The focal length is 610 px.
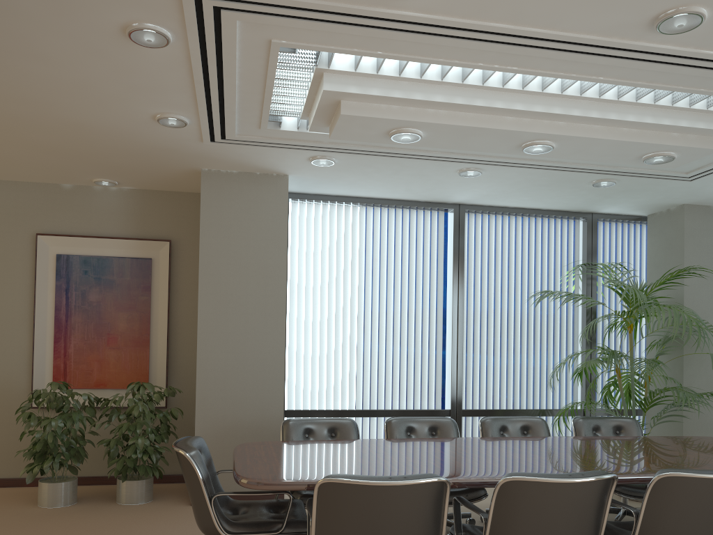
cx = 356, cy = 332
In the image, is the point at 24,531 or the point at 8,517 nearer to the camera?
the point at 24,531

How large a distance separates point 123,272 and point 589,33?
4.86 m

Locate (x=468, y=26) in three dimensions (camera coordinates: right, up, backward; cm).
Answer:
(55, 150, -300)

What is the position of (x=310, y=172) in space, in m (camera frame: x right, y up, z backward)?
(-0.42, 1.47, -5.64)

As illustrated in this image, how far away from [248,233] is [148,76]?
209cm

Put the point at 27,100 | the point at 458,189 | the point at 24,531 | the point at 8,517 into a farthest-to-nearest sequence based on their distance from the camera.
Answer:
the point at 458,189 > the point at 8,517 > the point at 24,531 > the point at 27,100

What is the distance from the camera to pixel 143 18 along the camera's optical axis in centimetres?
301

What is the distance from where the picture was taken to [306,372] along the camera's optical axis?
21.3 ft

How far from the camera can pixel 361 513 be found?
9.26 ft

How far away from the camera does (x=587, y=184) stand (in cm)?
589

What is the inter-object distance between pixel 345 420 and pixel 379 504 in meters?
2.26

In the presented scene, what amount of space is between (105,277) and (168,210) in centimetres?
94

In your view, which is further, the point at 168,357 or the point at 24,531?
the point at 168,357

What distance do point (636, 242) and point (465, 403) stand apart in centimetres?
283

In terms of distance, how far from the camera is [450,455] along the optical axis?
13.2 ft

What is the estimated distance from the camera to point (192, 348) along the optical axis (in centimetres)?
644

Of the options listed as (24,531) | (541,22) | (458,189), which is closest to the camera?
(541,22)

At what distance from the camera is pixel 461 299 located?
22.1ft

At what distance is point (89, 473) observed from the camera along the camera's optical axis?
20.4 ft

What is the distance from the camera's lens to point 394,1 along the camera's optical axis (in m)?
2.82

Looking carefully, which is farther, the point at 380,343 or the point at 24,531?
the point at 380,343

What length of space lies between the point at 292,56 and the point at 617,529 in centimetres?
329

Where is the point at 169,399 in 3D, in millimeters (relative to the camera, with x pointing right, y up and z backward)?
(-1943, -692, -6382)
